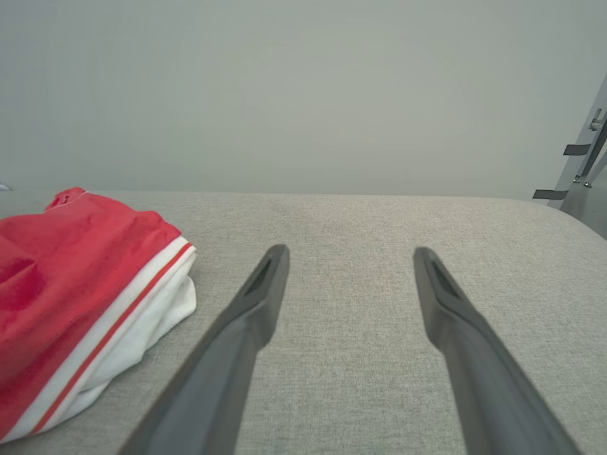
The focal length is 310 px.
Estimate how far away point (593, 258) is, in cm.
30.0
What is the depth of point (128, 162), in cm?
56.4
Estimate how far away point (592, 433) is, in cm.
16.4
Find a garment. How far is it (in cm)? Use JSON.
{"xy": [31, 304], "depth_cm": 14.1}
